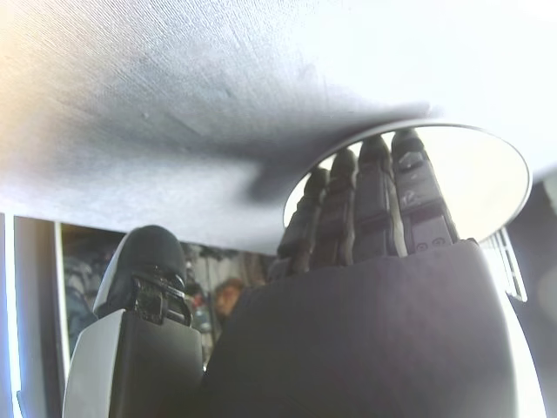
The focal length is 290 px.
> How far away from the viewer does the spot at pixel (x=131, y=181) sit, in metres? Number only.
0.185
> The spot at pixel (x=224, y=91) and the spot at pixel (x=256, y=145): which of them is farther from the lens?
spot at pixel (x=256, y=145)
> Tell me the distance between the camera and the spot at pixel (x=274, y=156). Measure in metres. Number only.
0.190
